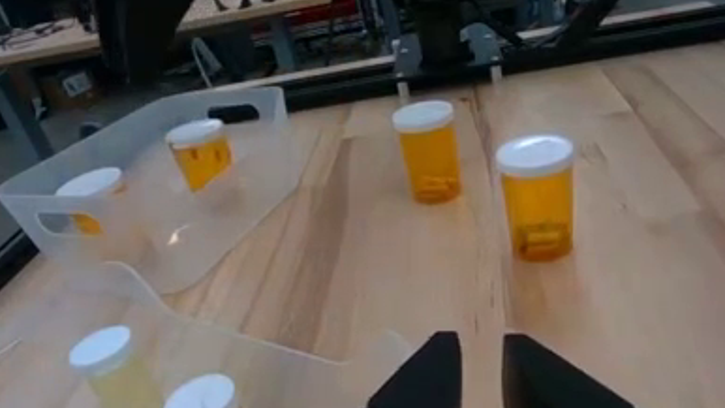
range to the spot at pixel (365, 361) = 32.1 centimetres.
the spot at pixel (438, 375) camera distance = 8.4 centimetres.
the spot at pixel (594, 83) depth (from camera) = 62.8 centimetres.
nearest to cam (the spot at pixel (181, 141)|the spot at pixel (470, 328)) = The spot at pixel (470, 328).
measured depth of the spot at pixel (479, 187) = 47.3 centimetres.
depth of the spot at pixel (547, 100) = 61.2 centimetres.
